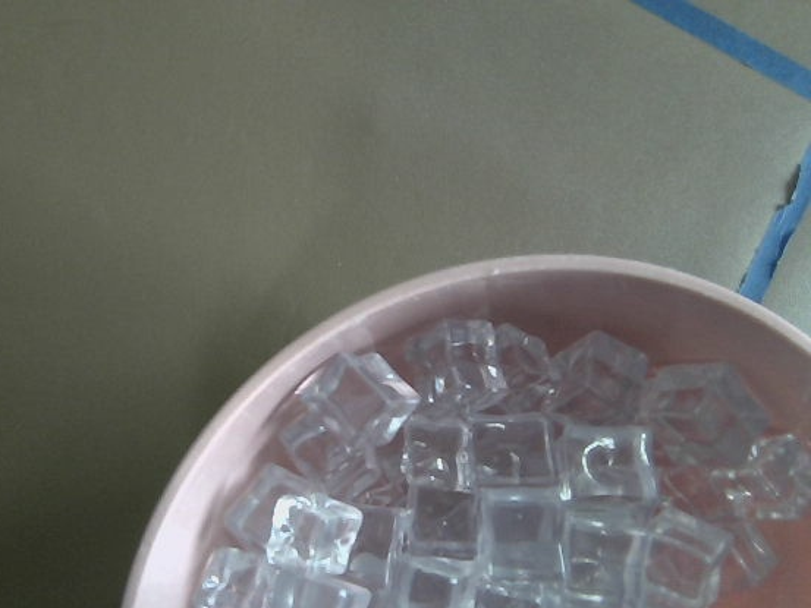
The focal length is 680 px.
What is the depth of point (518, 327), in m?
0.205
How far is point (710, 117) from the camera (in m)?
0.256
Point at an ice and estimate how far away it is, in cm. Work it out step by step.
Pixel: (314, 531)
Edge pixels: (273, 524), (354, 540)
Span in the image = sqrt((354 - 273)^2 + (540 - 524)^2) = 83 px
Actual span: about 2.3 cm
Distance = focal length * actual span / span in the image = 680 * 2.3 / 83 = 18.8 cm
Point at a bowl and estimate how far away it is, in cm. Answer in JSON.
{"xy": [675, 315], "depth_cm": 17.1}
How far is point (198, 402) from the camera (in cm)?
25.0
